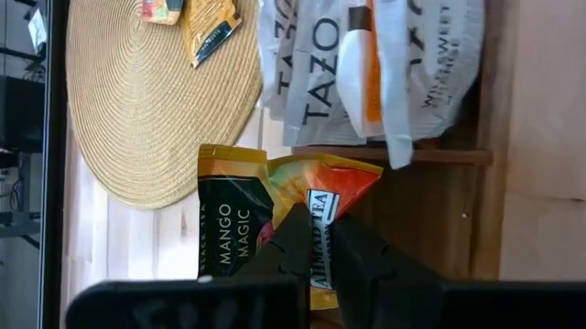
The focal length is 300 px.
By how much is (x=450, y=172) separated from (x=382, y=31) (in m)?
0.09

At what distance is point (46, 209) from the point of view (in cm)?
40.1

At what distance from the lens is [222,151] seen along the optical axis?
0.350ft

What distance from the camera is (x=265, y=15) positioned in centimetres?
9.1

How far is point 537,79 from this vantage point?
120 millimetres

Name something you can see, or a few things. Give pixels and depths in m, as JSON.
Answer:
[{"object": "orange-and-yellow sachet", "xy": [265, 210], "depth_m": 0.105}]

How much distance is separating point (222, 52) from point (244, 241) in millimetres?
170

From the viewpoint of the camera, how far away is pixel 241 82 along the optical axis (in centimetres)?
21.4

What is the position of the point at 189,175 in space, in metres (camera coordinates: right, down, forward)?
(-0.089, 0.007, 0.248)

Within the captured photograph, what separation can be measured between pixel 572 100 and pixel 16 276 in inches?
183.97

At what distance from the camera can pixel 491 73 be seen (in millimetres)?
129

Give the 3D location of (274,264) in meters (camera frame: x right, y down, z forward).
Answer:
(-0.005, 0.021, 0.064)

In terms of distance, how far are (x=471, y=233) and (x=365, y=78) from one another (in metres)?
0.10

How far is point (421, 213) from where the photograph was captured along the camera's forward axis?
0.469ft

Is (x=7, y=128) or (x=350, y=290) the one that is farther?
(x=7, y=128)

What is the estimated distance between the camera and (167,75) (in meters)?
0.27

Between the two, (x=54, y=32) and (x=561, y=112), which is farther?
(x=54, y=32)

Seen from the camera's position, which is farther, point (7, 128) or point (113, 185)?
point (7, 128)
